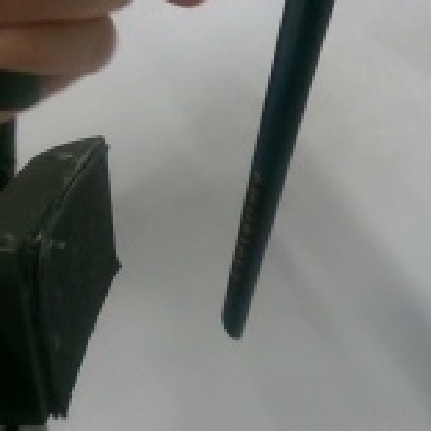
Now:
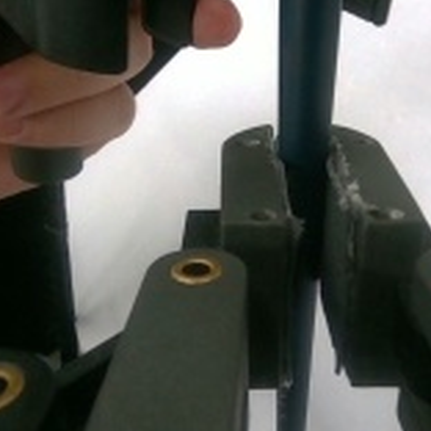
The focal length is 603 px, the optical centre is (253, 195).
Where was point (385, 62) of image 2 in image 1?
[371, 17]
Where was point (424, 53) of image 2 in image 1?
[411, 13]
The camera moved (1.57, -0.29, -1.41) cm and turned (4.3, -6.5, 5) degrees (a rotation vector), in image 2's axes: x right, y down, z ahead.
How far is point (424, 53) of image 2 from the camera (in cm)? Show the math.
In image 1: (411, 13)
Lens distortion: small
Without the rotation = (411, 13) rotated by (-4.3, 6.5, -5) degrees = (467, 40)
Parallax in x = 467 - 424 = 43 px
Pixels from centre = 467 - 253 = 214 px
Depth = (focal length * move right - pixels from centre * move ahead) / parallax = (603 * 1.57 - 214 * (-1.41)) / 43 = (946.71 - (-301.74)) / 43 = 1248.45 / 43 = 29.0 cm
